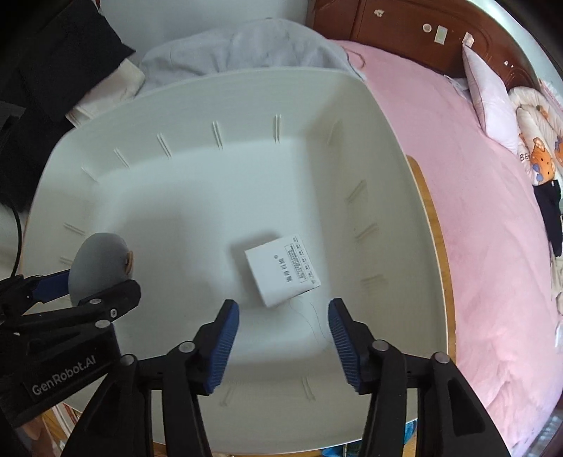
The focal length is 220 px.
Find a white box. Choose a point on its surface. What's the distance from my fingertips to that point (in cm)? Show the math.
Where the fingertips would meet: pixel (284, 308), depth ~ 12.9 cm
White box: pixel (281, 270), depth ~ 14.4 cm
Forward = object depth - fingertip depth = 14.4 - 12.9 = 1.5 cm
Right of the fingertips ~ -0.2 cm
Down from the fingertips ~ -2.1 cm
Total distance = sqrt(forward**2 + right**2 + down**2) = sqrt(1.5**2 + (-0.2)**2 + (-2.1)**2) = 2.6 cm
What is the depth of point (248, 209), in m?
0.183
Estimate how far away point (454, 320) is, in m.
0.162
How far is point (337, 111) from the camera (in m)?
0.167
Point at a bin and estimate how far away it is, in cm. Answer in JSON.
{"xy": [246, 105], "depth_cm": 16.1}
